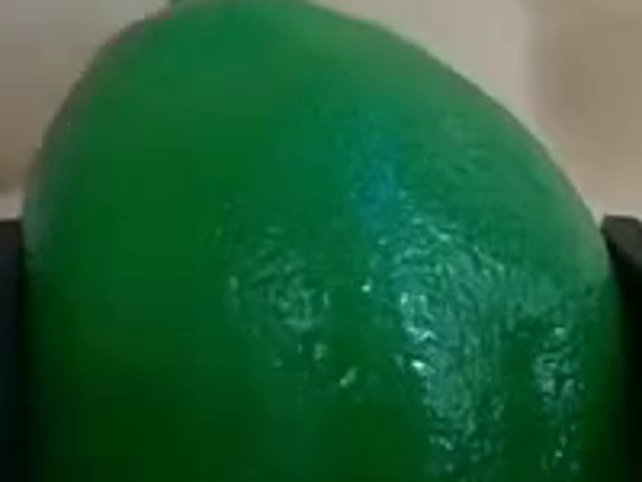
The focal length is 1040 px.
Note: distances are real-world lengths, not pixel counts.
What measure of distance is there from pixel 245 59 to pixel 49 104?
3.9 cm

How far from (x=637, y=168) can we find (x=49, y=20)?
2.91 inches

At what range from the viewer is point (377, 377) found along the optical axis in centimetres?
7.9

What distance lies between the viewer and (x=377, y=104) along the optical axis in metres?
0.087

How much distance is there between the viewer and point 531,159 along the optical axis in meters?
0.093

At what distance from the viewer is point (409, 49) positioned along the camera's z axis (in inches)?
3.79

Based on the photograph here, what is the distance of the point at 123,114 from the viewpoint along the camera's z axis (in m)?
0.090

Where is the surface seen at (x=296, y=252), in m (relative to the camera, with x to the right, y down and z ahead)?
(-0.002, 0.001, 0.080)

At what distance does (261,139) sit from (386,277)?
15mm

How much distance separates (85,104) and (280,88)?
0.066 feet

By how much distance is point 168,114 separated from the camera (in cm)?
8.8

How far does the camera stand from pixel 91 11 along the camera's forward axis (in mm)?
117

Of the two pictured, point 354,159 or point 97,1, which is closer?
point 354,159

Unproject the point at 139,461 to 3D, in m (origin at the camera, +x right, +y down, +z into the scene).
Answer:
(-0.014, 0.017, 0.082)

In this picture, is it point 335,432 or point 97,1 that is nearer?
point 335,432

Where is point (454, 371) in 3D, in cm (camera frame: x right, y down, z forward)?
(1.0, 0.9, 8.0)

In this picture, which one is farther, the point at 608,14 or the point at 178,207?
the point at 608,14

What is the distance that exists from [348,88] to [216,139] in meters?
0.012

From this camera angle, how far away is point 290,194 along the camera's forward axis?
0.268ft

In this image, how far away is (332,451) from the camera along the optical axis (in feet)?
0.258
